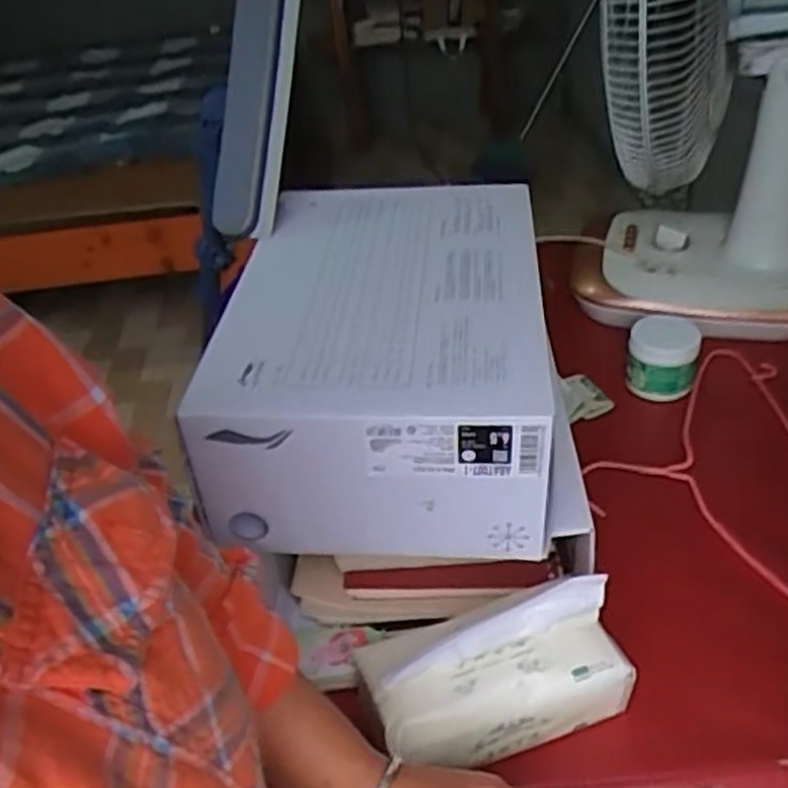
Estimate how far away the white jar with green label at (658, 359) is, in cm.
86.5
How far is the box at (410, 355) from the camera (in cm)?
62.8
